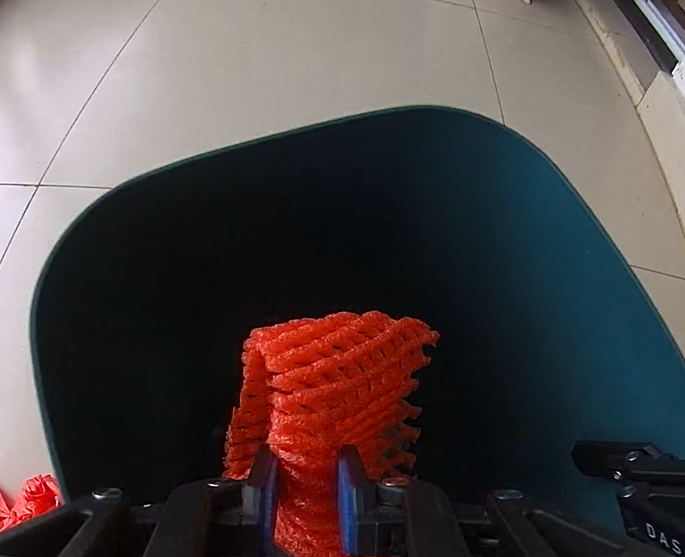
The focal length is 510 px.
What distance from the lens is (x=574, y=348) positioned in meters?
0.22

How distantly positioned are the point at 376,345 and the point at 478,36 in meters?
0.82

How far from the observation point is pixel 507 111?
0.69 m

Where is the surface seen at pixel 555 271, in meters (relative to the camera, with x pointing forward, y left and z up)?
(0.220, -0.096, 0.005)

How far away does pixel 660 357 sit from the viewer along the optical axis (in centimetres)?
17.1

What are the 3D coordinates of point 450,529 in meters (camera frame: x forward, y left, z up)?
(0.077, -0.019, -0.041)

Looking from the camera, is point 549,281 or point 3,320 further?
point 3,320

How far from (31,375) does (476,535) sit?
467mm

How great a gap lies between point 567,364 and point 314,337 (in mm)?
145

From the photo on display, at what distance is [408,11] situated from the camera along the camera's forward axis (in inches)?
32.13

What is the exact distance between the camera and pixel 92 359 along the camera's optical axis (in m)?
0.18

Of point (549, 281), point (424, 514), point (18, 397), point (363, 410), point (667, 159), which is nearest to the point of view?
point (424, 514)

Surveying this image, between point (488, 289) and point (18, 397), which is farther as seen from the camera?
point (18, 397)

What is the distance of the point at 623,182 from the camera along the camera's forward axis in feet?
2.10

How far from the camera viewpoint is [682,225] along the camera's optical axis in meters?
0.61

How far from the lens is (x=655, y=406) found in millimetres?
174

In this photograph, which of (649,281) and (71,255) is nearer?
(71,255)

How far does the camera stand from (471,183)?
24.2 centimetres

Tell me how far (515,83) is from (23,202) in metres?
0.71

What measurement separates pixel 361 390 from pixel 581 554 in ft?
0.24

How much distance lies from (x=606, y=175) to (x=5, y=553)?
0.74 m

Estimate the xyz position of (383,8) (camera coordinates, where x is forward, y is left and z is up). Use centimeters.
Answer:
(81.3, -7.6, 47.2)

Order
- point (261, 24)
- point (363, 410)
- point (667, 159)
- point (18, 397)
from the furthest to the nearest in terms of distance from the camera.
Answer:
1. point (261, 24)
2. point (667, 159)
3. point (18, 397)
4. point (363, 410)
